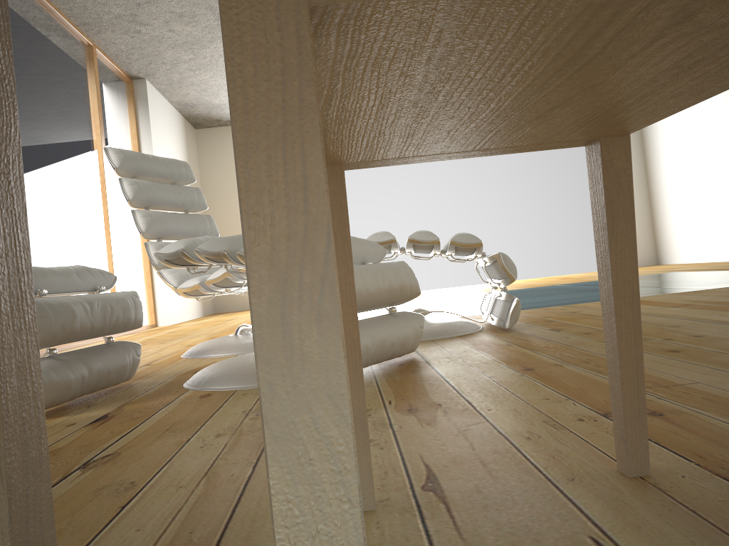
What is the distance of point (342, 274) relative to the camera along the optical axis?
0.69 metres

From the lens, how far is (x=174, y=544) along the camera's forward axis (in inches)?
26.6

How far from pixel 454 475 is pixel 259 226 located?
24.5 inches

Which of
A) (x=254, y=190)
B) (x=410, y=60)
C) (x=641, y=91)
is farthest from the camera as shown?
(x=641, y=91)

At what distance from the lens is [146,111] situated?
6.22 meters

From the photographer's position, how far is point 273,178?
10.9 inches

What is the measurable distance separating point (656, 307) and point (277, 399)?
8.98ft

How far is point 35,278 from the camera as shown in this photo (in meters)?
1.68

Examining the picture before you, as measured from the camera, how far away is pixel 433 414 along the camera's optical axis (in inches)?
45.3

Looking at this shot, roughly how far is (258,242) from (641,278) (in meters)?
5.57

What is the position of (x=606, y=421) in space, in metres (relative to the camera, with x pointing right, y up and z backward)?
(0.37, -0.26, -0.97)

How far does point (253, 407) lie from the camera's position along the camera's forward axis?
1.42 metres

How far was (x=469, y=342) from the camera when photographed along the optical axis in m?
2.18

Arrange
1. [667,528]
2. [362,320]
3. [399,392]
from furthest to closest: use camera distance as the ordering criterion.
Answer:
[362,320] > [399,392] > [667,528]

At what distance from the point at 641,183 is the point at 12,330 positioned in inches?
357

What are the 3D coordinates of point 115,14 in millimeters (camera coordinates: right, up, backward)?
(-1887, 1819, -4786)

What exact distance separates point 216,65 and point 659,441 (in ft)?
19.4

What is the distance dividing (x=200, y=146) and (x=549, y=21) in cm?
841

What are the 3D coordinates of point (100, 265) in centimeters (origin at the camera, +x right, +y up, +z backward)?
(-206, -9, -494)

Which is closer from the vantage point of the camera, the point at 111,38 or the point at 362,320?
the point at 362,320

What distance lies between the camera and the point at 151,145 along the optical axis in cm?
622

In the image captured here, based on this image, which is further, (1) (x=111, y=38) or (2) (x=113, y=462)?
(1) (x=111, y=38)

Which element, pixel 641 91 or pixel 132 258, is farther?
pixel 132 258
